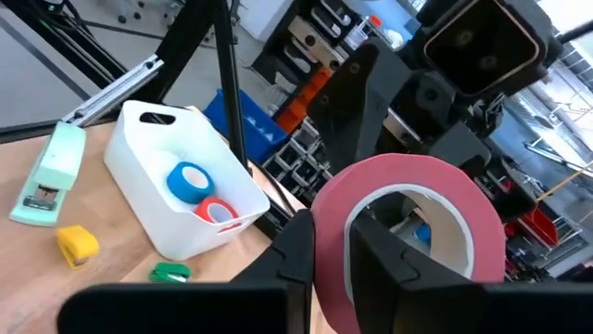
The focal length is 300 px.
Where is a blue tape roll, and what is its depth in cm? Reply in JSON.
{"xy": [190, 184], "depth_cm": 41.4}
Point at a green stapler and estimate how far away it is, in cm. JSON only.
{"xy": [54, 173], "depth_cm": 25.6}
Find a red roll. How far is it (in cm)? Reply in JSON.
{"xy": [215, 211], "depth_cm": 40.1}
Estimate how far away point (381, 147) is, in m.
0.189
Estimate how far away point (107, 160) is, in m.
0.364
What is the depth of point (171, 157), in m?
0.439
